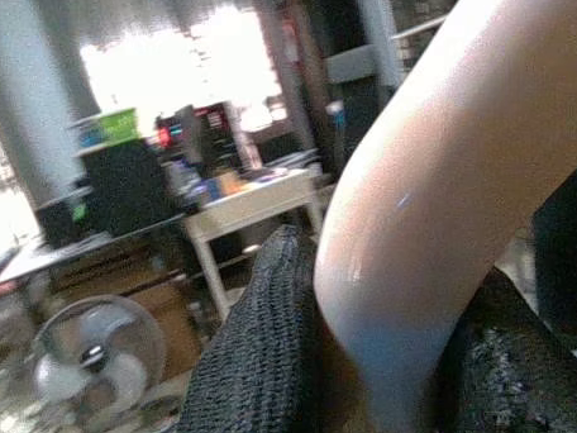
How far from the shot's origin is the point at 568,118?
0.058m

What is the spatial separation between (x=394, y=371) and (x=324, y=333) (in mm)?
11

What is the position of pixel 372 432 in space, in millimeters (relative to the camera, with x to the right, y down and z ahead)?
(12, 32, 74)

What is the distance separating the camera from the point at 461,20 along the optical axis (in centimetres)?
6.1

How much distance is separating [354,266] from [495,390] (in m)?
0.022

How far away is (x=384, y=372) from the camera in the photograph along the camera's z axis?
68 mm

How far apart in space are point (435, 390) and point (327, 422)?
17 mm

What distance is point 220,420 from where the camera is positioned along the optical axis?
5.7cm

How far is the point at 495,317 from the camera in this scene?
6.6cm

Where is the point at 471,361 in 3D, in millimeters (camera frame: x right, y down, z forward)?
(23, 18, 62)

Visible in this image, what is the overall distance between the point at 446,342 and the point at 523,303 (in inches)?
0.52

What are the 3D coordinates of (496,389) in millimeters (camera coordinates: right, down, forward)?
(24, 20, 57)

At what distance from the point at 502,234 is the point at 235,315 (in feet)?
0.118

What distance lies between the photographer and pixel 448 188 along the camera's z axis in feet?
0.193

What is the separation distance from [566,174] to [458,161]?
14 millimetres

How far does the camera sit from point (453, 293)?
6.3 cm

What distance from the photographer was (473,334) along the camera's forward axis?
0.211 feet

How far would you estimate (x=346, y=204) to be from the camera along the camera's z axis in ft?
0.217
